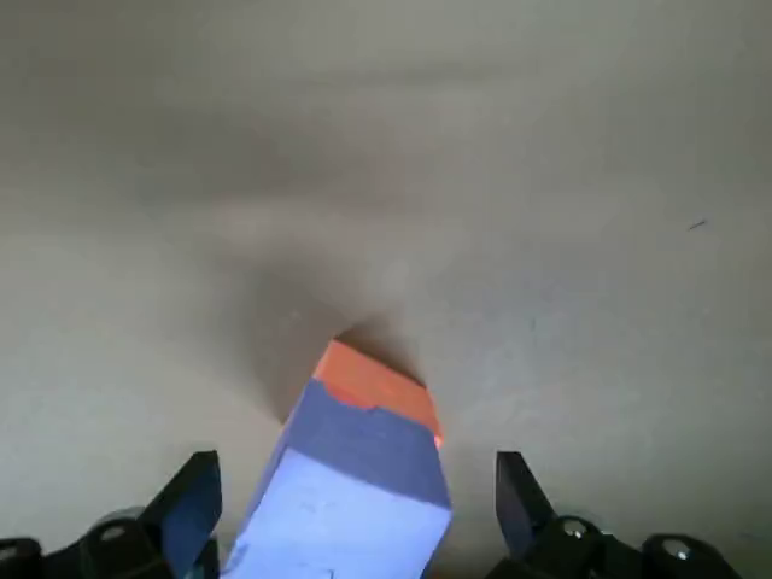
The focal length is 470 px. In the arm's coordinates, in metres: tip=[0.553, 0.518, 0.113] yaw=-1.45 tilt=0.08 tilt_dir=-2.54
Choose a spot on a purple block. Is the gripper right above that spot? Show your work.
Purple block: at (351, 483)
Going straight down, the gripper lands at: (362, 455)
Offset right in the image ≈ -0.003 m
Offset up in the image ≈ 0.002 m
Image right, in the arm's axes = (cos(yaw), sin(yaw)) = (cos(-1.45), sin(-1.45)) = (0.121, -0.993)
Image up, in the arm's axes = (-sin(yaw), cos(yaw)) = (0.993, 0.121)
Move = offset right × image right + offset up × image up = -0.003 × (0.121, -0.993) + 0.002 × (0.993, 0.121) = (0.002, 0.003) m
Goal = tip + move = (0.553, 0.518) + (0.002, 0.003) = (0.555, 0.521) m
Distance to move = √(0.002² + 0.003²) = 0.004 m
Lined up (within 0.02 m)? 0.004 < 0.02, so yes
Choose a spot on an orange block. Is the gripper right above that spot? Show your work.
Orange block: at (374, 379)
Going straight down, the gripper lands at: (362, 455)
Offset right in the image ≈ 0.005 m
Offset up in the image ≈ -0.003 m
Image right, in the arm's axes = (cos(yaw), sin(yaw)) = (cos(-1.45), sin(-1.45)) = (0.121, -0.993)
Image up, in the arm's axes = (-sin(yaw), cos(yaw)) = (0.993, 0.121)
Move = offset right × image right + offset up × image up = 0.005 × (0.121, -0.993) + (-0.003) × (0.993, 0.121) = (-0.002, -0.005) m
Goal = tip + move = (0.553, 0.518) + (-0.002, -0.005) = (0.551, 0.513) m
Distance to move = √((-0.002)² + (-0.005)²) = 0.005 m
Lined up (within 0.02 m)? 0.005 < 0.02, so yes
